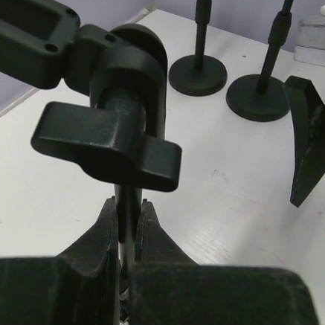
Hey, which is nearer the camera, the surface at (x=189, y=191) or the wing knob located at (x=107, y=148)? The wing knob located at (x=107, y=148)
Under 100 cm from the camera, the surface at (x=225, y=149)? Yes
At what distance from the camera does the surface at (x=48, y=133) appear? 8.3 cm
